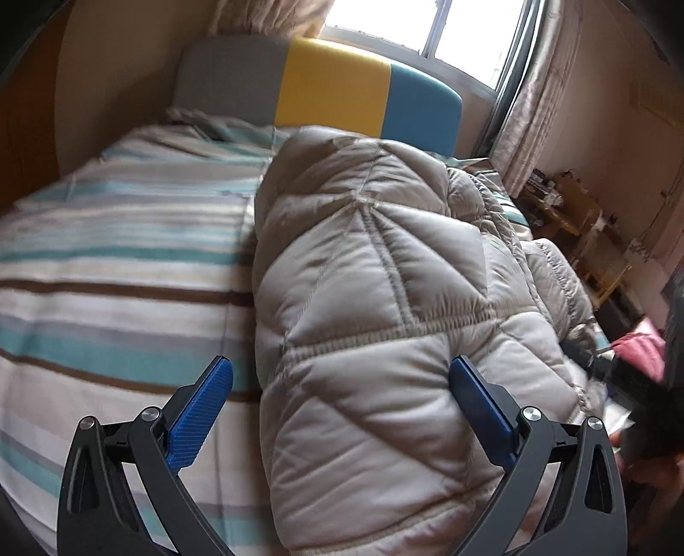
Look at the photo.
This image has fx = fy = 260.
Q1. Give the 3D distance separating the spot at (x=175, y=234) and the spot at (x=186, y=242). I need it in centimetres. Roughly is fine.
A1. About 2 centimetres, straight-line.

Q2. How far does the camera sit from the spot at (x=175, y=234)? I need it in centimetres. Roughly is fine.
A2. About 23 centimetres from the camera.

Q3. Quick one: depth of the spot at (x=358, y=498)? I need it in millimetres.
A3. That's 69 millimetres.

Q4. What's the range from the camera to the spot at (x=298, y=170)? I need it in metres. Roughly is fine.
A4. Close to 0.19 metres.

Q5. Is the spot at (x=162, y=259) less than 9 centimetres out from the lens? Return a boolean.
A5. False

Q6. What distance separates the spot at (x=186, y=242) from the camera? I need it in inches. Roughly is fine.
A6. About 9 inches.

